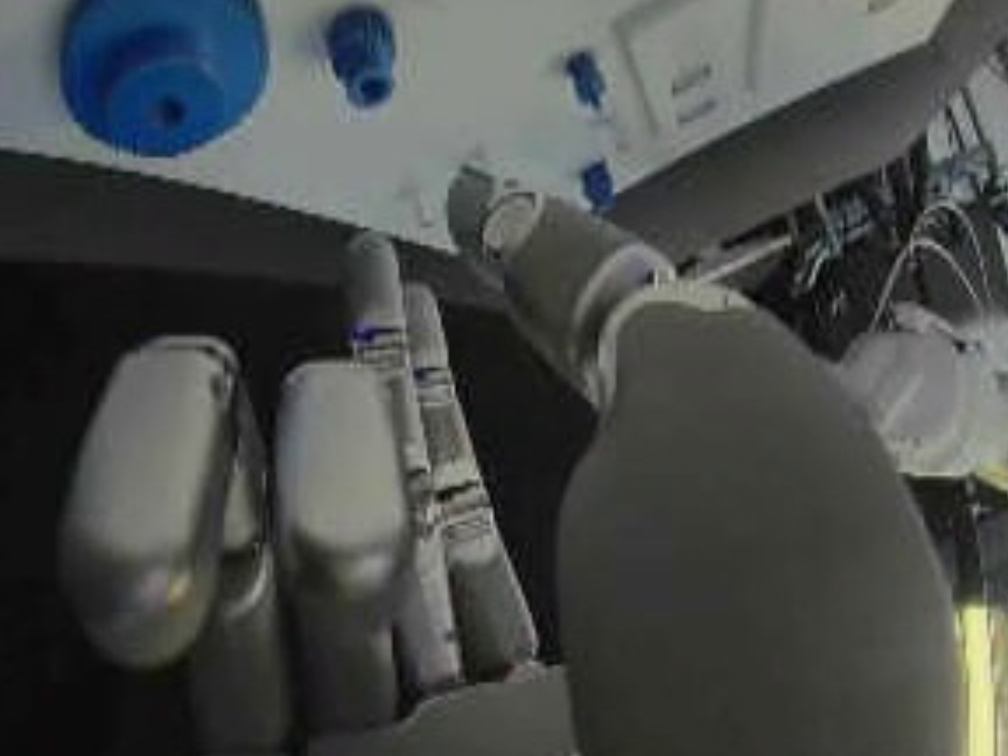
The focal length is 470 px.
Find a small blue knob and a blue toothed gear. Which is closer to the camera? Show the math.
Small blue knob: at (358, 43), depth ≈ 11.9 cm
Blue toothed gear: at (166, 50), depth ≈ 8.1 cm
Comparison: 8.1 < 11.9
Closer: blue toothed gear
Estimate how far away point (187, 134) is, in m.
0.105
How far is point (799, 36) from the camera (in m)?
0.206
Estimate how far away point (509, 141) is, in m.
0.228
